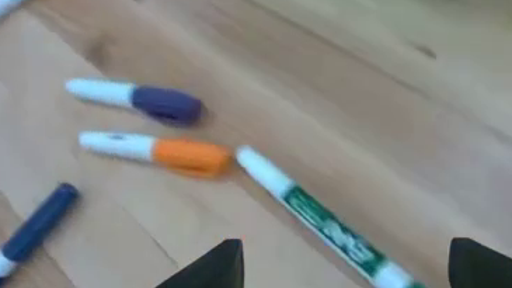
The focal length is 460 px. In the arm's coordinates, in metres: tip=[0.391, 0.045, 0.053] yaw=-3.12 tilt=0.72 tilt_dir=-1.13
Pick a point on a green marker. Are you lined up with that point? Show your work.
Green marker: at (352, 250)
Going straight down, the gripper lands at: (387, 270)
Offset right in the picture ≈ -0.012 m
Offset up in the picture ≈ 0.007 m
Picture right, in the arm's axes = (cos(yaw), sin(yaw)) = (cos(-3.12), sin(-3.12)) = (-1.000, -0.022)
Picture up, in the arm's axes = (-sin(yaw), cos(yaw)) = (0.022, -1.000)
Move = offset right × picture right + offset up × picture up = -0.012 × (-1.000, -0.022) + 0.007 × (0.022, -1.000) = (0.012, -0.007) m
New position = tip + move = (0.391, 0.045) + (0.012, -0.007) = (0.403, 0.038) m
Distance to move = √(0.012² + (-0.007)²) = 0.014 m
Lined up (within 0.02 m)? 0.014 < 0.02, so yes
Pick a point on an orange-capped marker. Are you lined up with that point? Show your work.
Orange-capped marker: at (156, 151)
Going straight down, the gripper lands at: (387, 270)
Offset right in the picture ≈ -0.104 m
Offset up in the picture ≈ 0.057 m
Picture right, in the arm's axes = (cos(yaw), sin(yaw)) = (cos(-3.12), sin(-3.12)) = (-1.000, -0.022)
Picture up, in the arm's axes = (-sin(yaw), cos(yaw)) = (0.022, -1.000)
Move = offset right × picture right + offset up × picture up = -0.104 × (-1.000, -0.022) + 0.057 × (0.022, -1.000) = (0.105, -0.055) m
New position = tip + move = (0.391, 0.045) + (0.105, -0.055) = (0.496, -0.010) m
Distance to move = √(0.105² + (-0.055)²) = 0.119 m
Lined up (within 0.02 m)? 0.119 ≥ 0.02, so no
